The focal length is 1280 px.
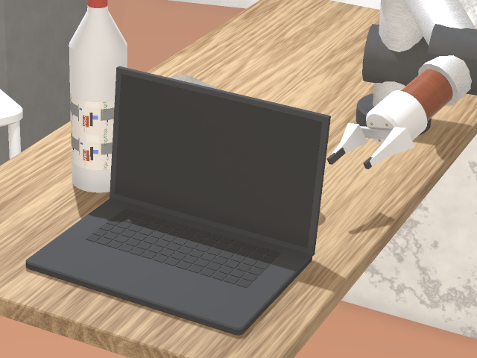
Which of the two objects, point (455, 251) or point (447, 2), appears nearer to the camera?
point (447, 2)

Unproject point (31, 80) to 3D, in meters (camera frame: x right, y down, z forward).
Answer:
(-0.583, -0.278, 3.621)

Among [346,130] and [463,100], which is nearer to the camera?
[346,130]

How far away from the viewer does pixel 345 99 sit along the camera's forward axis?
2404mm

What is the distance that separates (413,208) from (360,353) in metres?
1.024

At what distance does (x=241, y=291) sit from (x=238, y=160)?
0.211 meters

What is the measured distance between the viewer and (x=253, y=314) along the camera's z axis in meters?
1.706

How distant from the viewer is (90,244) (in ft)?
6.089

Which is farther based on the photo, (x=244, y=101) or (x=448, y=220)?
(x=448, y=220)

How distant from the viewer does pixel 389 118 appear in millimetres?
1912

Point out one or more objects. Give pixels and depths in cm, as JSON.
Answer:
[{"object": "bottle", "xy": [94, 95], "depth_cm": 195.3}]

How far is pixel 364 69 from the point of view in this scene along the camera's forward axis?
2233mm

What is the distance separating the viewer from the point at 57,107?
148.92 inches

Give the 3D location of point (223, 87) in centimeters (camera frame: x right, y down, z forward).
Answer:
(-2.9, -17.3, 243.3)

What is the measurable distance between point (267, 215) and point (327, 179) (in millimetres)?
260

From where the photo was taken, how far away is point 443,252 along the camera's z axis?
119.87 inches

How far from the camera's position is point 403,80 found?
2.224 meters

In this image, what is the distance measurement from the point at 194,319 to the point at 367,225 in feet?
1.260
